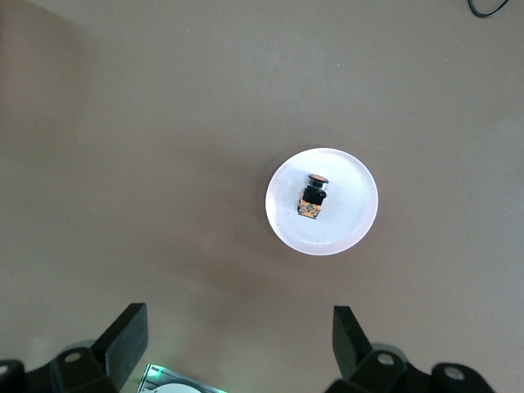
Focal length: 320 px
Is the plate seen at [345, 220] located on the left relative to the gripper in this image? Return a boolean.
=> False
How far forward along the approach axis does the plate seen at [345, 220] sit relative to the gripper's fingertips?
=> Roughly 38.2 cm
